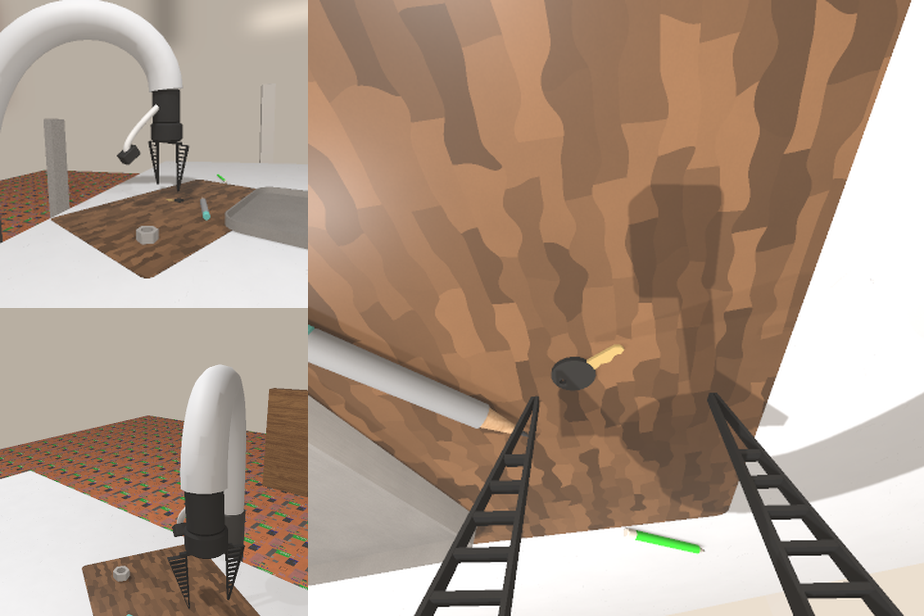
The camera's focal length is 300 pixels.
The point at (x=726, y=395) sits 19.6 cm from the camera.
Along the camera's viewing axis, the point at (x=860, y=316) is 17.0 cm out.
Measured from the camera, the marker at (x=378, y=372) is 13.4 cm away.
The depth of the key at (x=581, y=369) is 16.2 cm.
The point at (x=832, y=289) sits 15.7 cm from the camera.
